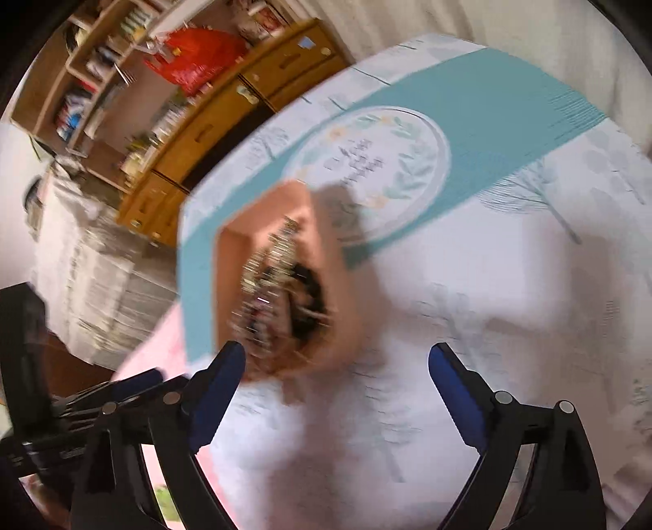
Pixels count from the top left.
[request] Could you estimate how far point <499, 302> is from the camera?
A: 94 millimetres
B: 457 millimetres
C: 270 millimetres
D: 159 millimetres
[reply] D
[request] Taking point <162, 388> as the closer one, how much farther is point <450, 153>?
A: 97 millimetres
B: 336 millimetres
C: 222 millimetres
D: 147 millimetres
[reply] A
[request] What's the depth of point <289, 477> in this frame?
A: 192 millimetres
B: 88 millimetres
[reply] A
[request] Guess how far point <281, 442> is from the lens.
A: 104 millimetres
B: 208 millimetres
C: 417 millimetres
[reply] B
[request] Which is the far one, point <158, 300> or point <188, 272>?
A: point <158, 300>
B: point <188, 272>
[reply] A
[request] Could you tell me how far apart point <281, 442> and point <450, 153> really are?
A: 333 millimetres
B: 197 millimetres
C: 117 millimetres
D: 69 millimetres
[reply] A
